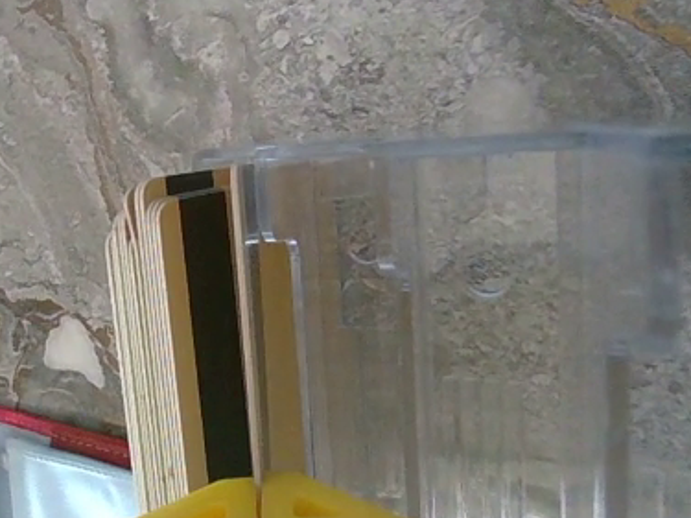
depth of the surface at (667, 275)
About 5.4 inches
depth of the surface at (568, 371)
About 5.8 inches
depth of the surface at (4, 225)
About 7.6 inches
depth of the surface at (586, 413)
About 5.8 inches
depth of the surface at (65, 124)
About 7.0 inches
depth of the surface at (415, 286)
About 6.1 inches
